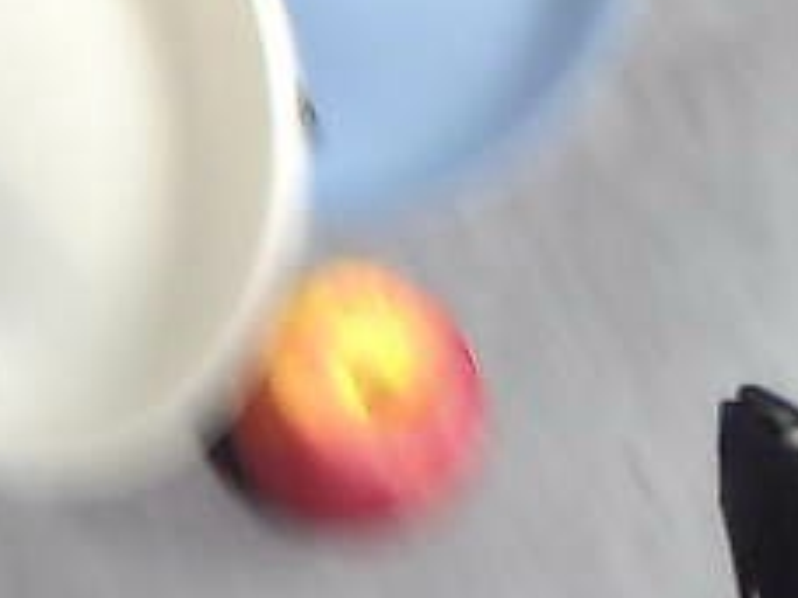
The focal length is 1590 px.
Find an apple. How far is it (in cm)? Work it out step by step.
Location: (362, 414)
Endpoints: (326, 517), (414, 289)
Size in the image = √((414 − 326)² + (517 − 289)²) = 244 px
Actual size ≈ 7.0 cm
Depth = focal length × actual size ÷ size in the image = 1590 × 7.0 ÷ 244 = 45.6 cm
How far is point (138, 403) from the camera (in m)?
0.384
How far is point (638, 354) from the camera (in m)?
0.566
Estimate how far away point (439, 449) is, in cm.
45.1
